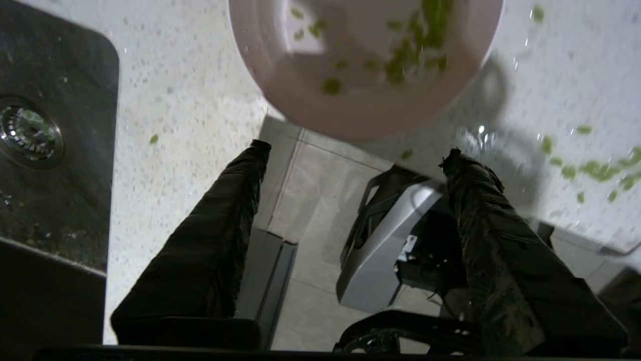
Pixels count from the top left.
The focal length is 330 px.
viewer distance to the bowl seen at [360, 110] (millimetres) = 216
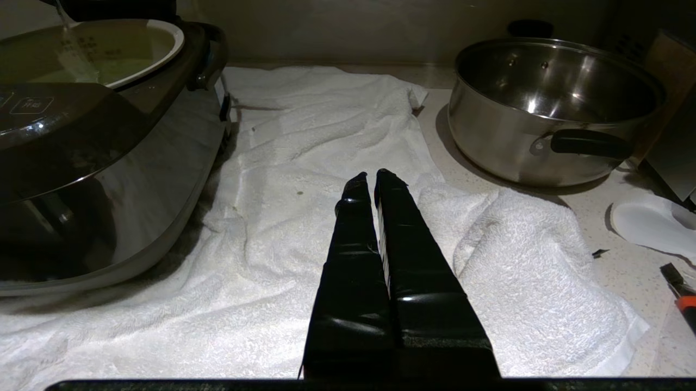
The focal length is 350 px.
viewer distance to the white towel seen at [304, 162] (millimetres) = 476
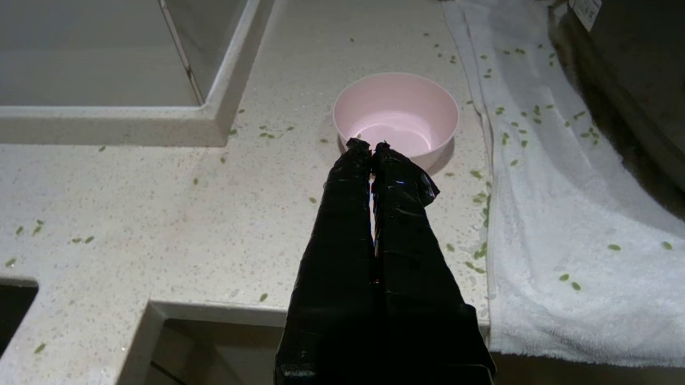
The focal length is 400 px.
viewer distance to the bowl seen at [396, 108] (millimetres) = 393
